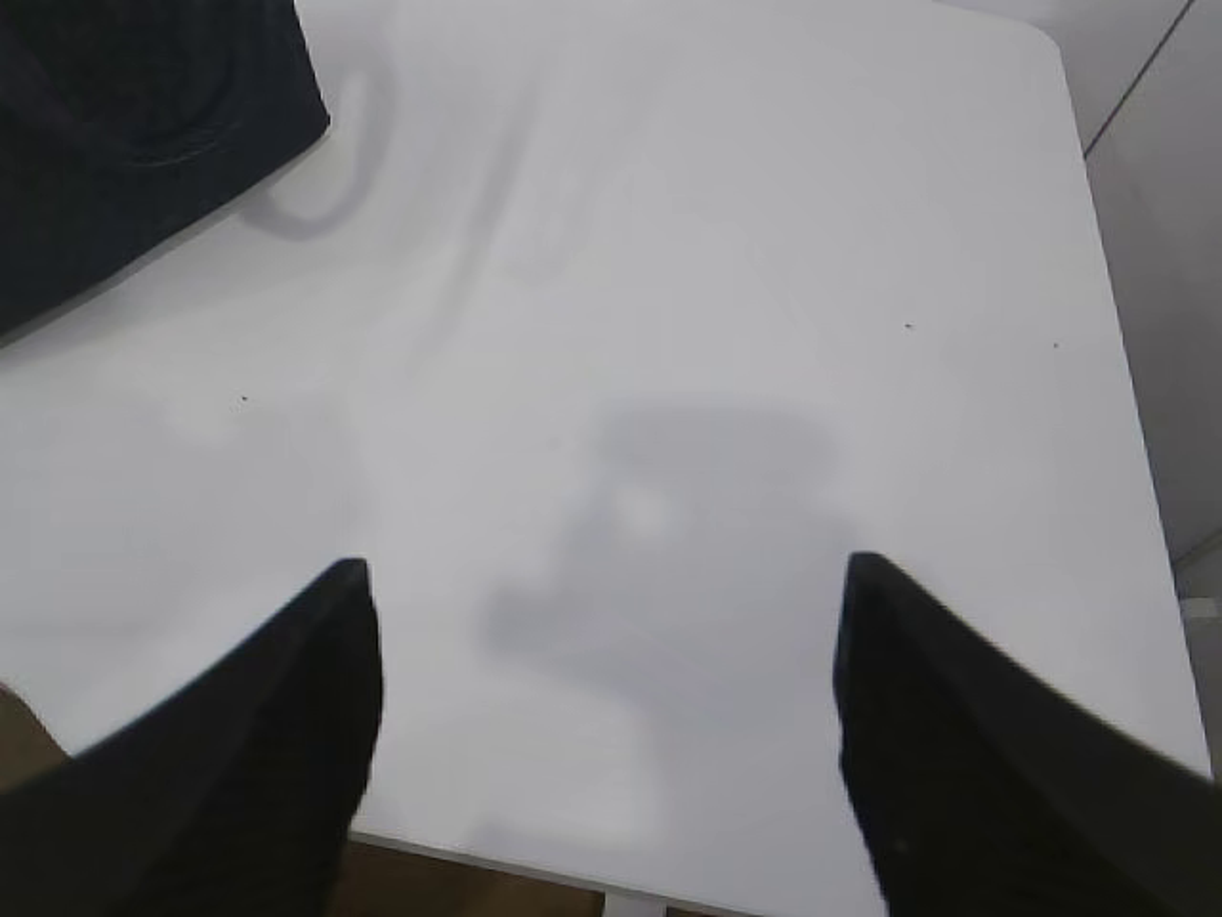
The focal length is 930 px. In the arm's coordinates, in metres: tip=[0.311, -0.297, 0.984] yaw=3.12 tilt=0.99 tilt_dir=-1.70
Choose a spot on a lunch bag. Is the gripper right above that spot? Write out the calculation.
Lunch bag: at (134, 134)
Going straight down, the gripper lands at: (486, 860)
Offset right in the picture ≈ -0.148 m
Offset up in the picture ≈ 0.238 m
Picture right, in the arm's axes = (cos(yaw), sin(yaw)) = (cos(3.12), sin(3.12)) = (-1.000, 0.022)
Picture up, in the arm's axes = (-sin(yaw), cos(yaw)) = (-0.022, -1.000)
Move = offset right * picture right + offset up * picture up = -0.148 * (-1.000, 0.022) + 0.238 * (-0.022, -1.000) = (0.143, -0.241) m
Target = tip + move = (0.311, -0.297) + (0.143, -0.241) = (0.454, -0.538) m
Distance to move = sqrt(0.143^2 + (-0.241)^2) = 0.280 m
Lined up (within 0.02 m)? 0.280 >= 0.02, so no
